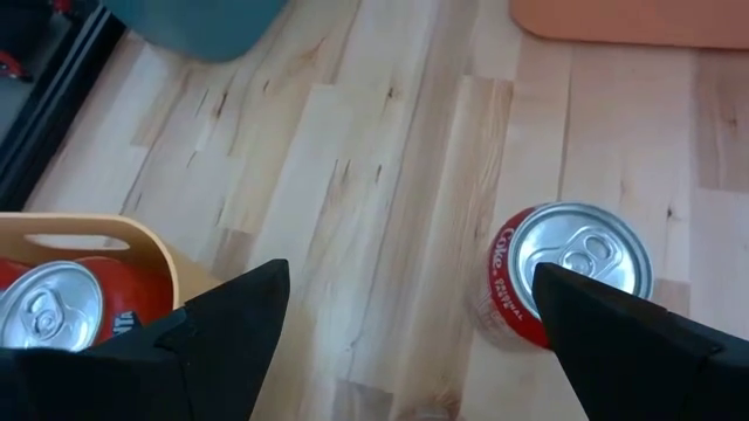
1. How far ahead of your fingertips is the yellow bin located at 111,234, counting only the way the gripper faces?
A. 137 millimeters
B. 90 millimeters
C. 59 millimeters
B.
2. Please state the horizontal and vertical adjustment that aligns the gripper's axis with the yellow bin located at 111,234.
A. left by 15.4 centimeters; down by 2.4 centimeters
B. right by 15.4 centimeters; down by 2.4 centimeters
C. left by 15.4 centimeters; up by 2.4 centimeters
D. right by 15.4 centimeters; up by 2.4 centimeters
A.
